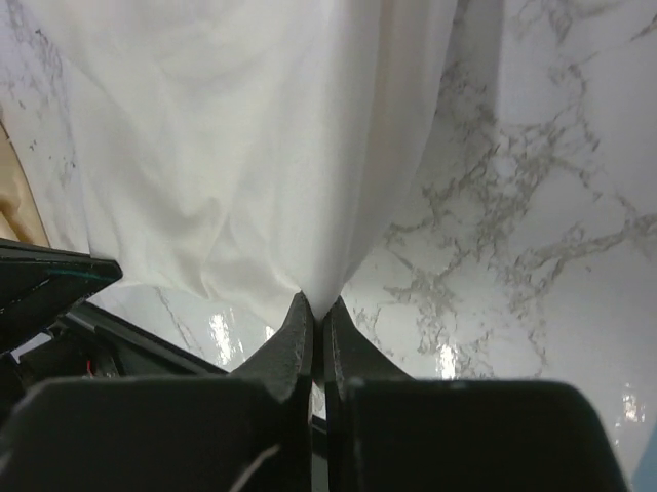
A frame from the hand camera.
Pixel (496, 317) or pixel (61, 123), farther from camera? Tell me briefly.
Between pixel (61, 123) and pixel (496, 317), the one that lies farther from the camera is pixel (61, 123).
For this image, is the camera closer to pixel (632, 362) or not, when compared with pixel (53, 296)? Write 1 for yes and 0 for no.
1
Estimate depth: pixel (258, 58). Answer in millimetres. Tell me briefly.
The range from the camera to pixel (258, 58) is 184mm.
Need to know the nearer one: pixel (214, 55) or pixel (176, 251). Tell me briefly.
Of pixel (176, 251) and pixel (214, 55), the one nearer the lens is pixel (214, 55).
